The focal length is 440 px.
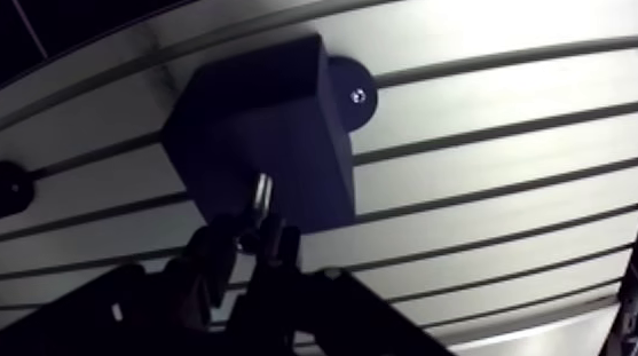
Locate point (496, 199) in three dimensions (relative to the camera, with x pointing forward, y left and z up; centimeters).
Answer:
(29.8, -12.7, -1.5)

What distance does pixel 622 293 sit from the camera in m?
0.374

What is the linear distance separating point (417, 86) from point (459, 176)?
7.5 cm

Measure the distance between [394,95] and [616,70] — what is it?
0.152 m

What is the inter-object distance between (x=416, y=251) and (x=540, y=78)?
0.523 ft

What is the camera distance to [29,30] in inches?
45.42

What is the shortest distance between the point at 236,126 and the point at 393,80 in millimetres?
109

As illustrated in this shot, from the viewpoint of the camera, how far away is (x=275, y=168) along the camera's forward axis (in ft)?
0.650

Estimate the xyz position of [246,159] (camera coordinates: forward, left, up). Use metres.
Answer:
(0.196, 0.032, 0.008)

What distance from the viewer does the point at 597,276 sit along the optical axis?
0.350 metres

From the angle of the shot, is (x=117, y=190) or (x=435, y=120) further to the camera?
(x=117, y=190)

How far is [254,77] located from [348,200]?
0.244ft

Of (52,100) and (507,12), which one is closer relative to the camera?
(507,12)

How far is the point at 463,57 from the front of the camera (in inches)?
9.24

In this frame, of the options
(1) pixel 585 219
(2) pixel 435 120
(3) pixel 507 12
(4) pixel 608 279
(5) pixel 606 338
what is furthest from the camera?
(5) pixel 606 338

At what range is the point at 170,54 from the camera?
0.244 meters

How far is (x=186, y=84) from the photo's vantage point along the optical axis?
22.6 cm

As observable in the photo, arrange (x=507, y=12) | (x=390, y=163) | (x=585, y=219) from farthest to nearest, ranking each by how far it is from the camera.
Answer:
(x=585, y=219), (x=390, y=163), (x=507, y=12)

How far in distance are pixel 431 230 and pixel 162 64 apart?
218 mm

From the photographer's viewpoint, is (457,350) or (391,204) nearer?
(391,204)

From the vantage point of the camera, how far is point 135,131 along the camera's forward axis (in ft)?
0.883

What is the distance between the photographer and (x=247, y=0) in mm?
220

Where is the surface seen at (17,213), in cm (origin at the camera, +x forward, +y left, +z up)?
(30.3, 25.2, -2.8)
